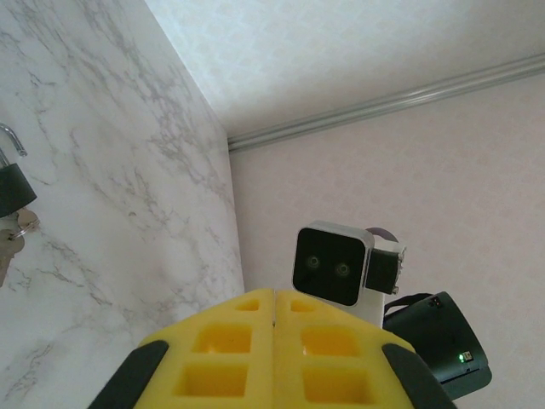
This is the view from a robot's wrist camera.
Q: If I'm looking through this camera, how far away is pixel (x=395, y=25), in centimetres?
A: 66.5 cm.
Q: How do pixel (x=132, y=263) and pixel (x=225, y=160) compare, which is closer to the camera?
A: Pixel (x=132, y=263).
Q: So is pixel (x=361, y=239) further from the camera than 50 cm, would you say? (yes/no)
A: No.
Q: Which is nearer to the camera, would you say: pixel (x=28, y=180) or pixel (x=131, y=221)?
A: Pixel (x=28, y=180).
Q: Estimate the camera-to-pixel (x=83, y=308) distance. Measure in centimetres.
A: 27.5 cm.
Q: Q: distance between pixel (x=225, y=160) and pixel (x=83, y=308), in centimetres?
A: 59.3 cm.
